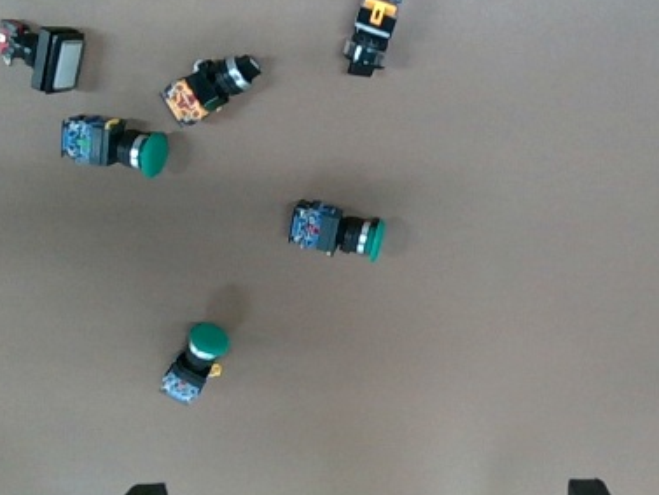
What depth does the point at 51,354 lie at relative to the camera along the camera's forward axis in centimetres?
70.8

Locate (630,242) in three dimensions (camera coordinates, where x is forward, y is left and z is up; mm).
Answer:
(573, -266, 5)

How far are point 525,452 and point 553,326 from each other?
0.148 m

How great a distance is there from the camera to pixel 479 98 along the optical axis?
546mm

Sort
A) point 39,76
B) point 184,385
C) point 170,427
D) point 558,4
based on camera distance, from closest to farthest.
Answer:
point 558,4 < point 39,76 < point 184,385 < point 170,427

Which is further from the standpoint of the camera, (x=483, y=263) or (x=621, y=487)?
(x=621, y=487)

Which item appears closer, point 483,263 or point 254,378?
point 483,263

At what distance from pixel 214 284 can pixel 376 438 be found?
8.93 inches

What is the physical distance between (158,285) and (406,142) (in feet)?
0.891

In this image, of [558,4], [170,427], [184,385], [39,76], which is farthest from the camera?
[170,427]

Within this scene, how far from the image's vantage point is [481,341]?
0.632 m

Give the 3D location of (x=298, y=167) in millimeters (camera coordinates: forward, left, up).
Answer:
(593, 26, 69)

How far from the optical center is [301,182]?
0.597m

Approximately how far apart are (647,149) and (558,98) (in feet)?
0.291

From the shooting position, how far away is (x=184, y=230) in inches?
24.90

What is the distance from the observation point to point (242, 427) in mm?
710

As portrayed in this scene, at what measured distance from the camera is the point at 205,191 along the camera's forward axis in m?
0.615

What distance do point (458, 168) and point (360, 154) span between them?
0.277 feet

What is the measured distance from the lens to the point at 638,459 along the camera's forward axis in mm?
657

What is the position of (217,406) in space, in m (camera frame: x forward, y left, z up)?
(0.704, 0.112, -0.161)

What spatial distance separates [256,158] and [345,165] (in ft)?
0.253

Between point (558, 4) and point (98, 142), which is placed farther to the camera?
point (98, 142)

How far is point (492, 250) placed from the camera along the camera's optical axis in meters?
0.595
